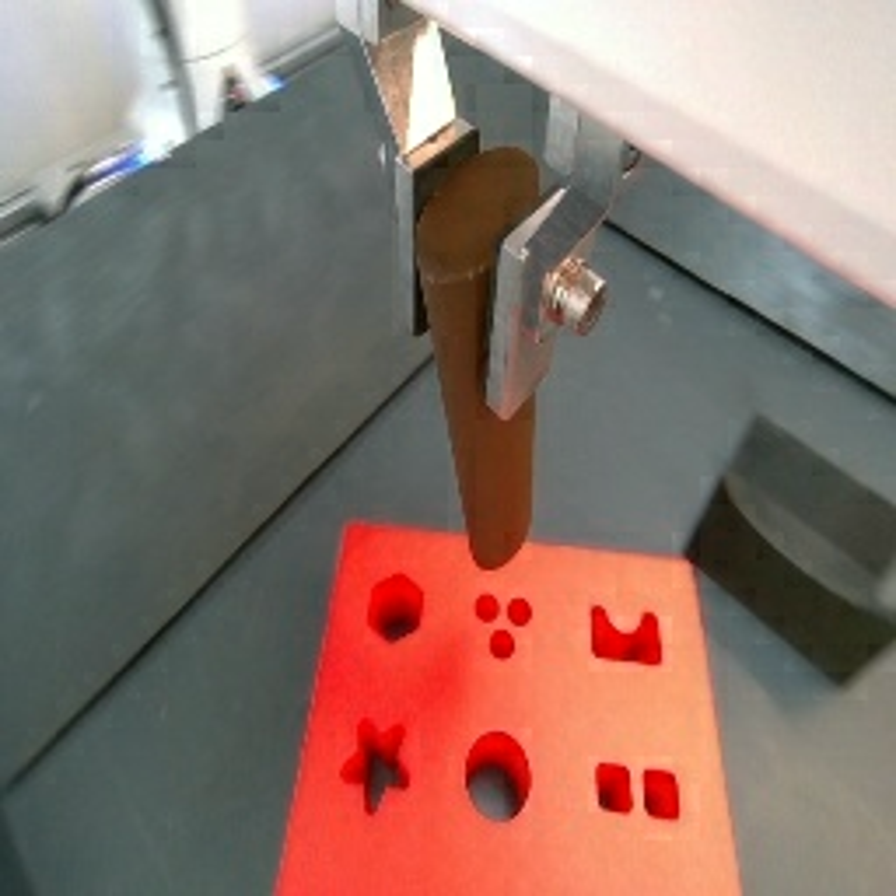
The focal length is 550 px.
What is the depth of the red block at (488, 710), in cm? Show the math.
Real size ≈ 22.7 cm
Opposite edges: (313, 710), (712, 710)
Apparent size = 712 − 313 = 399 px
Depth = focal length × real size ÷ apparent size = 550 × 22.7 ÷ 399 = 31.3 cm
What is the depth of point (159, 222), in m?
0.379
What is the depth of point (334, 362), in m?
0.454
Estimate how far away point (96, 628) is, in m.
0.361
